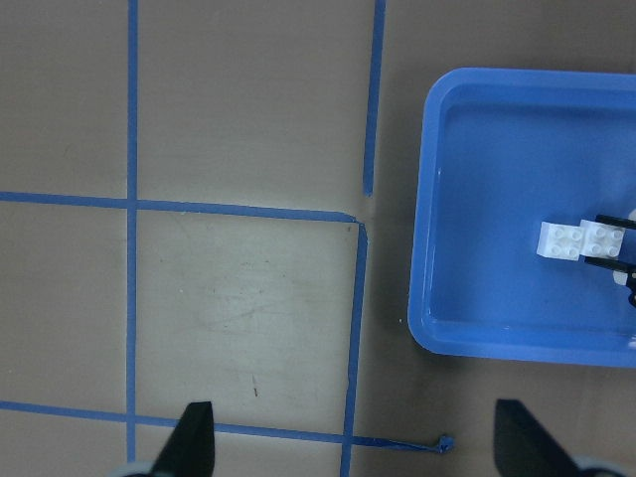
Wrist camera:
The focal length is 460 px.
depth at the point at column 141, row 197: 0.477 m
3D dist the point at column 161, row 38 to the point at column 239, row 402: 0.385 m
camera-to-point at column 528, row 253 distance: 0.456 m
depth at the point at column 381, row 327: 0.478 m
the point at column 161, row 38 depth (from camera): 0.454 m
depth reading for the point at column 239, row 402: 0.500 m
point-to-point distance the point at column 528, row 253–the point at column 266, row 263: 0.262 m
